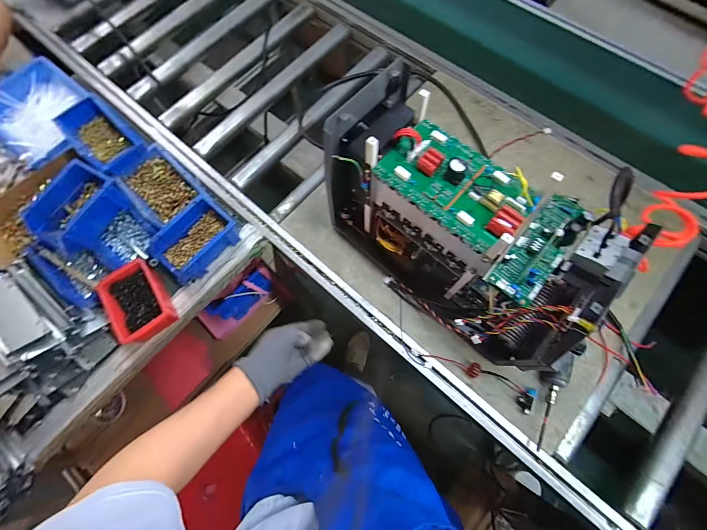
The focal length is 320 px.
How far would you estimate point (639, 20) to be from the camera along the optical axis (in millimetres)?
949

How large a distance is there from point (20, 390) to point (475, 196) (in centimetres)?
81.7

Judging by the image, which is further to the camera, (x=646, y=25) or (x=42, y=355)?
(x=646, y=25)

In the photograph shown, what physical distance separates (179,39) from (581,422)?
4.969 feet

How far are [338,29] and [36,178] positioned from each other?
2.850 ft

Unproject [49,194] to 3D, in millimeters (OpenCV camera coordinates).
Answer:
(-574, -134, 608)

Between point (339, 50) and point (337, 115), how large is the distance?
1196 millimetres

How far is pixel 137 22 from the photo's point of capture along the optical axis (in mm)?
1010

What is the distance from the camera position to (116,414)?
2.995ft

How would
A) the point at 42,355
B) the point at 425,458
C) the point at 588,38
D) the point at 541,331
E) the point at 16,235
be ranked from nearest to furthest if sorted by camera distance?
the point at 541,331 → the point at 42,355 → the point at 16,235 → the point at 588,38 → the point at 425,458

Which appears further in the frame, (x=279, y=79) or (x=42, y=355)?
(x=279, y=79)

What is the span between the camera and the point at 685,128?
1.992ft

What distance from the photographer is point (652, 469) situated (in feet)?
1.95

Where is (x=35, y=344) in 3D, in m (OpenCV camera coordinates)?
(-0.549, 0.137, 0.555)

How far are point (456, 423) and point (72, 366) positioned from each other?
1157 mm

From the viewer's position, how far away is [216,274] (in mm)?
680

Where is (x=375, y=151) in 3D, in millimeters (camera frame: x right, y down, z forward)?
(32, -160, 454)

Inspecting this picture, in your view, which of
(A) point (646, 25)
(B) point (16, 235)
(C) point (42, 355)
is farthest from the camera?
(A) point (646, 25)

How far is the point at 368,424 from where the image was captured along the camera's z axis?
610 millimetres

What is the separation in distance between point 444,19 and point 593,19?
505 millimetres

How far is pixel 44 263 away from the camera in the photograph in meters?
0.63

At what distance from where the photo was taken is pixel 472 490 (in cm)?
112.8

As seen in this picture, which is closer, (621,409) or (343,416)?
(343,416)
